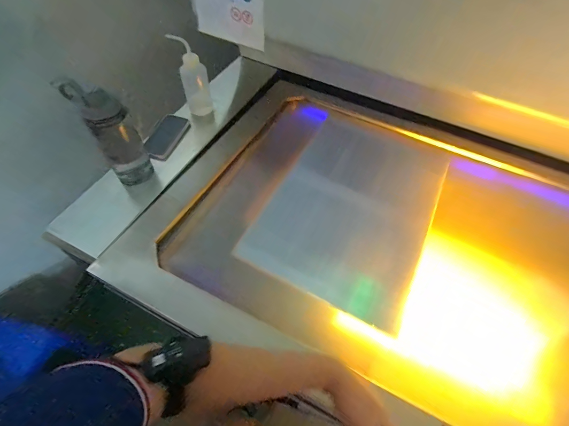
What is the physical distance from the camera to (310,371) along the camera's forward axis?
41.4 cm

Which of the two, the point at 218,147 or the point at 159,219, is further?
the point at 218,147

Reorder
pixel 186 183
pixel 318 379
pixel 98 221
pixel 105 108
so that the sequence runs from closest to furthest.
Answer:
pixel 318 379
pixel 105 108
pixel 186 183
pixel 98 221

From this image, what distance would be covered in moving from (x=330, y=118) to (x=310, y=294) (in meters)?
0.59

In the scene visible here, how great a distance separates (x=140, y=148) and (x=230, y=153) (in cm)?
25.0

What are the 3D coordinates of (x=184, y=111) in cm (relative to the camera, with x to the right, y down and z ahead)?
(-30.8, -31.1, 92.2)

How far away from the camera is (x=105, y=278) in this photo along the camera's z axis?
0.59 m

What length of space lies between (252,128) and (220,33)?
0.27 m

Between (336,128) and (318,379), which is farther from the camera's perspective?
(336,128)

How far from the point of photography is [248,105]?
38.31 inches

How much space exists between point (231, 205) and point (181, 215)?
0.18 meters

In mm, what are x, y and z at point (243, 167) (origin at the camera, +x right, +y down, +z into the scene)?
(-120, -134, 882)

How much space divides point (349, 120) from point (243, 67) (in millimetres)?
446

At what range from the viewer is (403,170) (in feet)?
3.26

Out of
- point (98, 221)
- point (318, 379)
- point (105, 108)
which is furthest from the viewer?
point (98, 221)

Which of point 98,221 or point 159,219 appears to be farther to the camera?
point 98,221

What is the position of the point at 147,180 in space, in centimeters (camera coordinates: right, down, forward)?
(-35.9, -8.6, 78.8)

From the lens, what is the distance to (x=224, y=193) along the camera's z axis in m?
0.84

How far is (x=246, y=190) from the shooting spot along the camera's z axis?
0.90 meters

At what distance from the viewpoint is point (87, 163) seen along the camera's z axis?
2.886 ft

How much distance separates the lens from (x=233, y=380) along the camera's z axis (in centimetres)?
38.9

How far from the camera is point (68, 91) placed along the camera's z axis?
591 millimetres

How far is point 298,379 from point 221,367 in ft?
0.36
